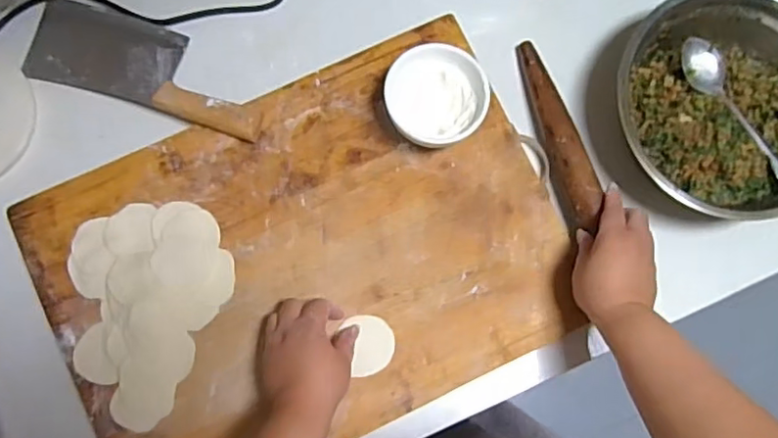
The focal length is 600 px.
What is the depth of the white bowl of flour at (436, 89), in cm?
58.5
